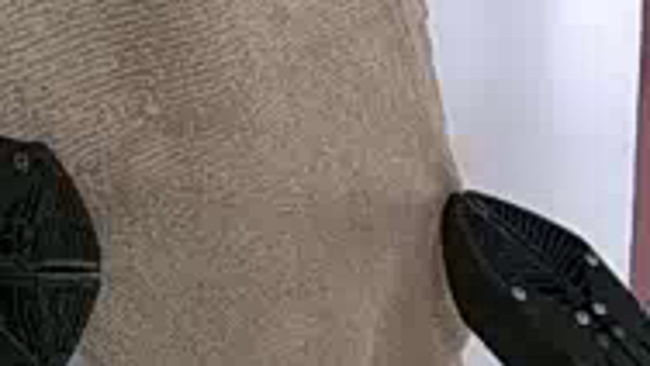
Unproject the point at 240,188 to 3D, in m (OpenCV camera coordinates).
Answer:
(-0.029, 0.002, 0.259)

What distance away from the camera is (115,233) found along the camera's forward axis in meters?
0.230

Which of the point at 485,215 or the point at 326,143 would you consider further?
the point at 485,215

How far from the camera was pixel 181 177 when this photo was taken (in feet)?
0.798

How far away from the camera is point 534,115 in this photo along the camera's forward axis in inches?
15.90

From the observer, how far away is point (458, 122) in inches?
13.82

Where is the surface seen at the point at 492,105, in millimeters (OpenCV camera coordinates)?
(82, -37, 371)

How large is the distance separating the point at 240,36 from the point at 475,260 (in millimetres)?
148

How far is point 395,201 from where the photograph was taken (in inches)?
12.49

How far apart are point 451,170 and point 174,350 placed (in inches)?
6.26

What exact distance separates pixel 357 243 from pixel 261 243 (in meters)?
0.051

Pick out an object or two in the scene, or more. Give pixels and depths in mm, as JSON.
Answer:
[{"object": "towel", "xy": [254, 205], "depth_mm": 265}]

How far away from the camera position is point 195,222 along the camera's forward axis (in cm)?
24.9

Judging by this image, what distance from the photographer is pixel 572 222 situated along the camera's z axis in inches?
18.39

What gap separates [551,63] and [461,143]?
0.283 ft

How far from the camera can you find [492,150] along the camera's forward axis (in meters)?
0.379
